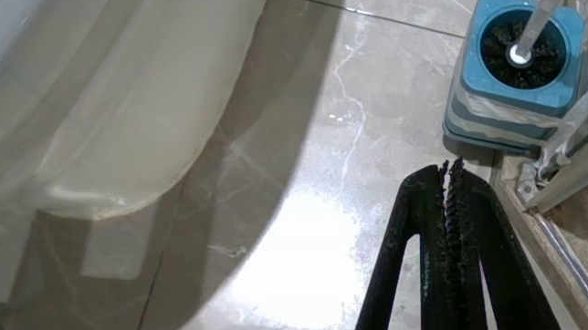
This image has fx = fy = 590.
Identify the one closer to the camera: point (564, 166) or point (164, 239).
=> point (564, 166)
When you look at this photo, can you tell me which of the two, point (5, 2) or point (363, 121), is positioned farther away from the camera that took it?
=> point (363, 121)
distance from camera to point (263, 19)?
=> about 686 millimeters
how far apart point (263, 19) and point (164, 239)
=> about 266 millimeters
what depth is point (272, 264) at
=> about 607 millimeters
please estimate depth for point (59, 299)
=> about 619 millimeters
